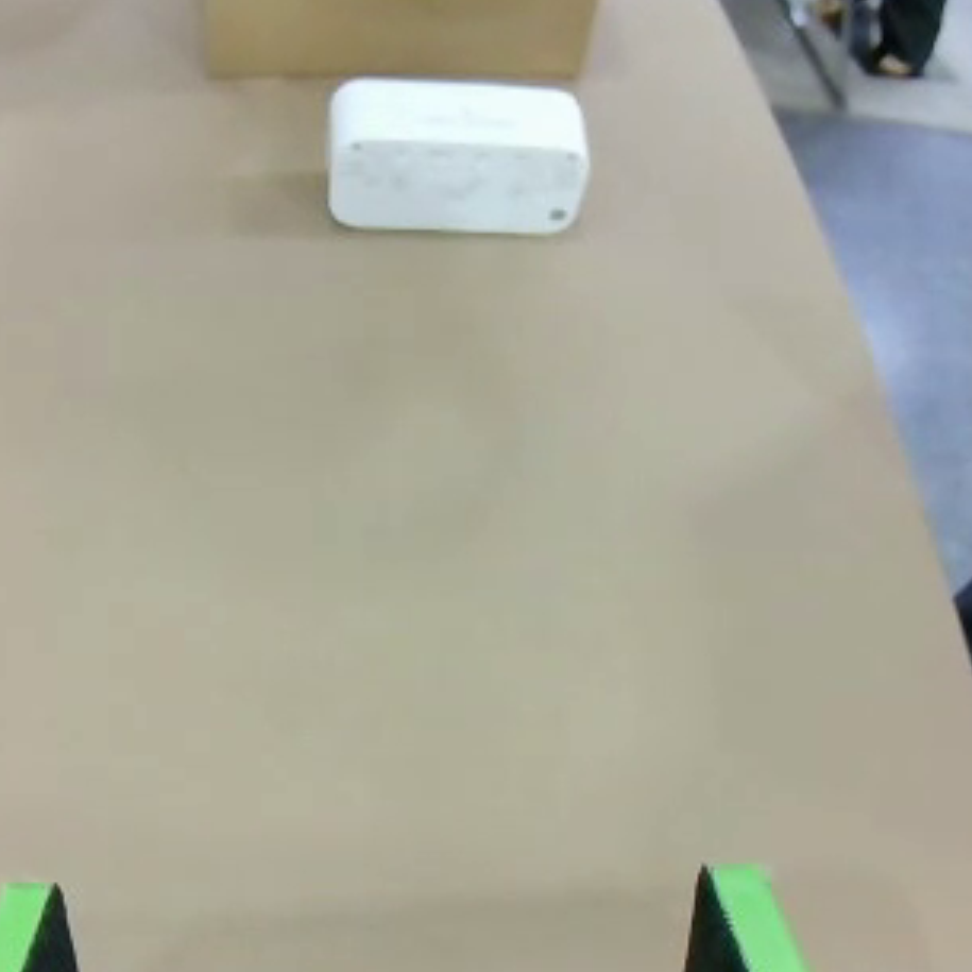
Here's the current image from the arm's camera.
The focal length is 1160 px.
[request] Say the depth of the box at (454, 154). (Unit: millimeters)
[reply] 573 millimeters
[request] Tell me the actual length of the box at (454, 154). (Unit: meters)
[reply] 0.136 meters
